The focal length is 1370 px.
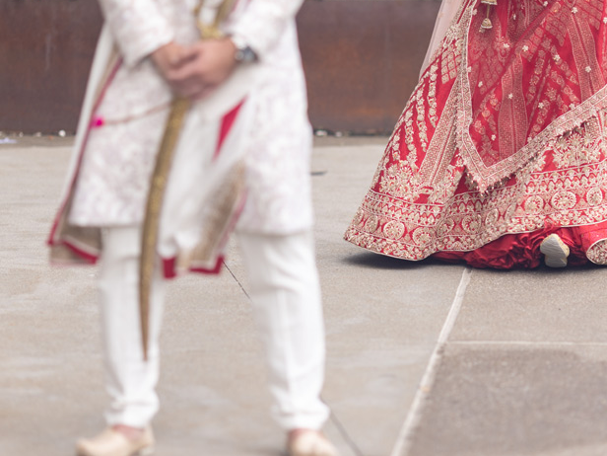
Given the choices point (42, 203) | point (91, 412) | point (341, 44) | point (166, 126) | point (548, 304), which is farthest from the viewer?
point (341, 44)

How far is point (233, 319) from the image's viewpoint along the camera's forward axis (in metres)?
4.84

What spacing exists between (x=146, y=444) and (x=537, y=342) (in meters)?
1.57

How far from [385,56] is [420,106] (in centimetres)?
362

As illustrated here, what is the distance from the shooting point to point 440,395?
3.98m

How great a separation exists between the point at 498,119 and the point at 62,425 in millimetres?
2508

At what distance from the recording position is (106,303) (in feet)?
11.0

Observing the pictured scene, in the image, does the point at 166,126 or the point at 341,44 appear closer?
the point at 166,126

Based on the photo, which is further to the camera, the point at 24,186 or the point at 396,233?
the point at 24,186

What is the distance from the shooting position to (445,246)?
561cm

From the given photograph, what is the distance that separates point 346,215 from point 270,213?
3562 millimetres

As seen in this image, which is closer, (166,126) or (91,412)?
(166,126)

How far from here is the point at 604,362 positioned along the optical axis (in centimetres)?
428

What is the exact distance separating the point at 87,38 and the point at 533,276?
4523 mm

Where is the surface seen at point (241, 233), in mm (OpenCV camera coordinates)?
(-149, 13, 3328)

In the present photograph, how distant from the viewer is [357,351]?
175 inches

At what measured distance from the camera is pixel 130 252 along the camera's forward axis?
3293mm

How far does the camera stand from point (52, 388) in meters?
4.10

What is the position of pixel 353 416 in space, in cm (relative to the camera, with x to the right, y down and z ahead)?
(14, 52, 381)

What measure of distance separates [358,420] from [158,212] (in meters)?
0.92

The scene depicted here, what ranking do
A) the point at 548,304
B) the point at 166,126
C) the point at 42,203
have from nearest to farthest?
the point at 166,126
the point at 548,304
the point at 42,203

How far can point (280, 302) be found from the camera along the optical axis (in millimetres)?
3329

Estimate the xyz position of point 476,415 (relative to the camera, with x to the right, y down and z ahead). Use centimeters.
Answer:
(48, 52, 380)
